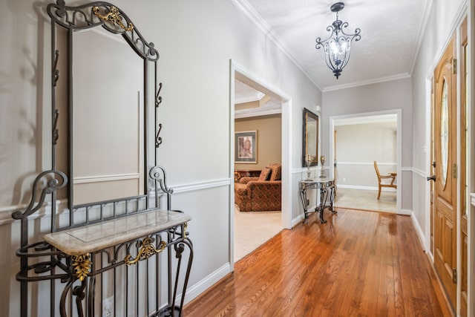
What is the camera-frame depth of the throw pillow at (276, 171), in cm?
504.7
